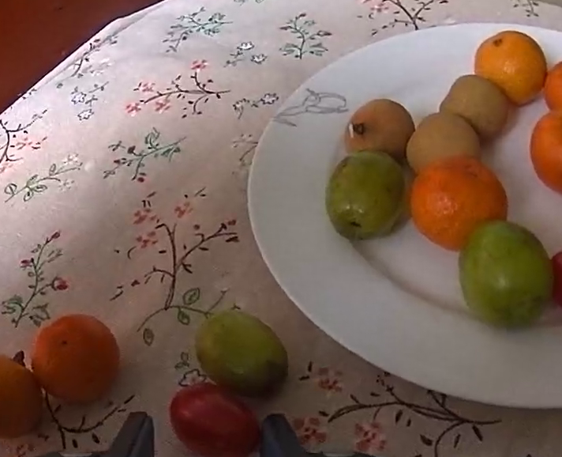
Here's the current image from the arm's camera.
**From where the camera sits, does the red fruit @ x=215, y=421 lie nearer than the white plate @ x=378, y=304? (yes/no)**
yes

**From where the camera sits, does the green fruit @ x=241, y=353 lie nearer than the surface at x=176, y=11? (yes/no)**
yes

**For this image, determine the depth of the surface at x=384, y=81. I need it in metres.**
Depth: 0.268 metres.

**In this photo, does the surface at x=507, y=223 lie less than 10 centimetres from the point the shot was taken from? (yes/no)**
no

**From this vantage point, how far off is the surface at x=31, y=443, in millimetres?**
Depth: 178 millimetres.

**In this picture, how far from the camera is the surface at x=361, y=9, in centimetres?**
It's roughly 34.0 centimetres from the lens.

